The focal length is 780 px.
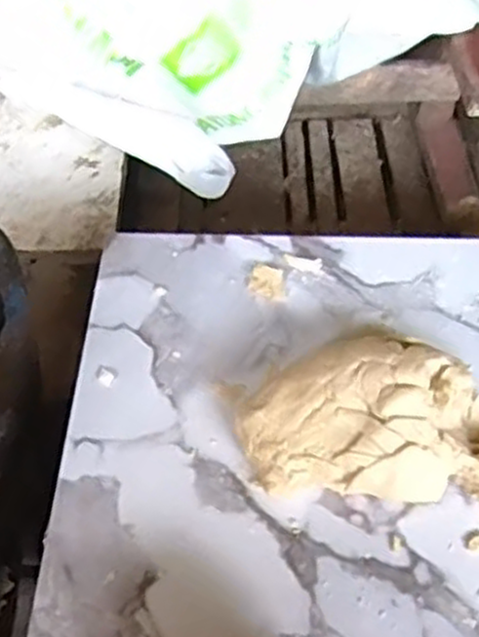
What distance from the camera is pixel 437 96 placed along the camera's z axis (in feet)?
3.589

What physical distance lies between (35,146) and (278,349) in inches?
22.09

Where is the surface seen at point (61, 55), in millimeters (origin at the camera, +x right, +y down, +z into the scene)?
(-217, -323, 933)

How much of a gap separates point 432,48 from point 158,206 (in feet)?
1.415

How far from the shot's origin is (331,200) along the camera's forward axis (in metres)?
1.137

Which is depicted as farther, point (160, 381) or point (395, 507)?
point (160, 381)

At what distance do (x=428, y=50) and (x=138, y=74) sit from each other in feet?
1.352

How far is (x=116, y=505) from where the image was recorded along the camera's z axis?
18.13 inches

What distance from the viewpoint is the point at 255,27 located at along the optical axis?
91.5 cm

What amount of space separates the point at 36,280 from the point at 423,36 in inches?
22.32

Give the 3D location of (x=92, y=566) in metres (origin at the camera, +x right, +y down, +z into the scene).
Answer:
(-0.083, 0.139, 0.437)

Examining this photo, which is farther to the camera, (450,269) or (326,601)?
(450,269)

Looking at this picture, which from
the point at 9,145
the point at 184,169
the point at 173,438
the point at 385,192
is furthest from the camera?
the point at 385,192

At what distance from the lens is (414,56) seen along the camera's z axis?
1.068 meters

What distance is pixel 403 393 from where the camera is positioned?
438mm

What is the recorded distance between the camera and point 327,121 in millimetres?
1238

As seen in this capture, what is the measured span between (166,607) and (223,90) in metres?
0.670

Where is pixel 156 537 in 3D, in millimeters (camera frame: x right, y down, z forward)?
(-48, 126, 449)

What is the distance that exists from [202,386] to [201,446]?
0.143ft

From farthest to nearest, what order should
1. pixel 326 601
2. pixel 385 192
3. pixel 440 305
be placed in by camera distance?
pixel 385 192, pixel 440 305, pixel 326 601

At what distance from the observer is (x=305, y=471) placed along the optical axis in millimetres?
445

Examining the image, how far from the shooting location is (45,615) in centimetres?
42.3

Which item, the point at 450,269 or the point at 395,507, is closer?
the point at 395,507
